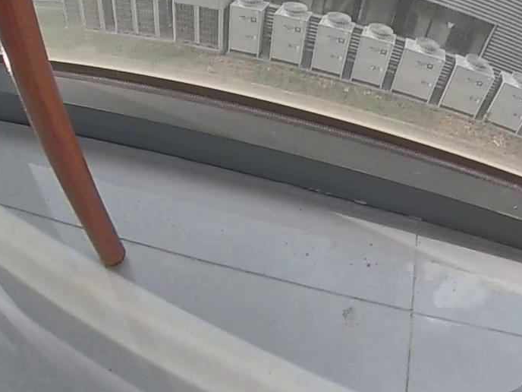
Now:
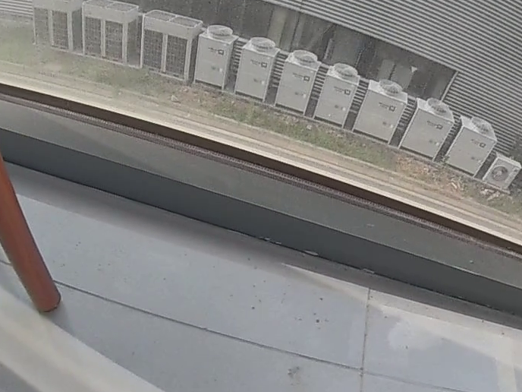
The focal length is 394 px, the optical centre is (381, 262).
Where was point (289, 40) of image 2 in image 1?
[321, 3]
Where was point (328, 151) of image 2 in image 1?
[367, 112]
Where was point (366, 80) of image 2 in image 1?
[402, 38]
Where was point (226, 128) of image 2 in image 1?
[265, 90]
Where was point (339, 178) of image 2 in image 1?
[384, 130]
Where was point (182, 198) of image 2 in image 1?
[234, 155]
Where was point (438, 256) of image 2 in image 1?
[483, 202]
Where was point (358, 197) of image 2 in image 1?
[403, 147]
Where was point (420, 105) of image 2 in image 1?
[459, 61]
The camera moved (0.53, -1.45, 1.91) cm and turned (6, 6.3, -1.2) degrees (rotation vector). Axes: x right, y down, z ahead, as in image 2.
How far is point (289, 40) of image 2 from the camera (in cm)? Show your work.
Same point in image 1: (321, 3)
Lens distortion: too large to triangulate
Depth ≈ 40.9 cm
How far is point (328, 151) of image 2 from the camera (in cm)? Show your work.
Same point in image 1: (367, 112)
Lens distortion: too large to triangulate
Depth ≈ 51.3 cm
